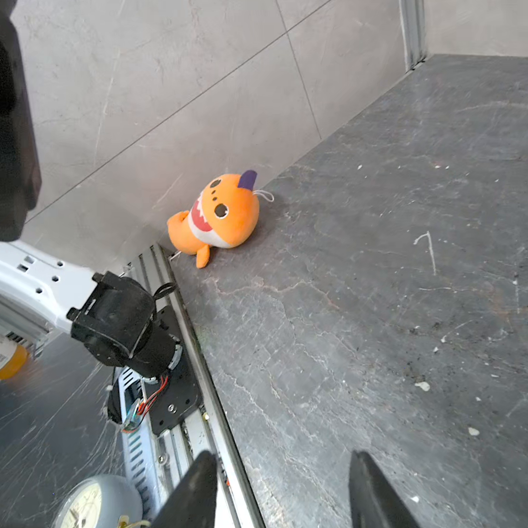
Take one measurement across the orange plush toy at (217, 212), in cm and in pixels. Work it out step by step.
Actual size ≈ 10.1 cm
Opposite edges: (201, 193), (243, 241)
Size in the image = √((243 − 201)² + (241 − 193)²) = 64 px
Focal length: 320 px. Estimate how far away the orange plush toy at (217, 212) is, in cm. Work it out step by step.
Depth = focal length × actual size / size in the image = 320 × 10.1 / 64 = 50.5 cm
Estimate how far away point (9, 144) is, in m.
0.103
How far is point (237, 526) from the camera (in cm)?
30.6
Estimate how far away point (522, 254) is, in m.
0.347
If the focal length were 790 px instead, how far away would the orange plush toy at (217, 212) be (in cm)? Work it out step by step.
Depth = focal length × actual size / size in the image = 790 × 10.1 / 64 = 124.7 cm
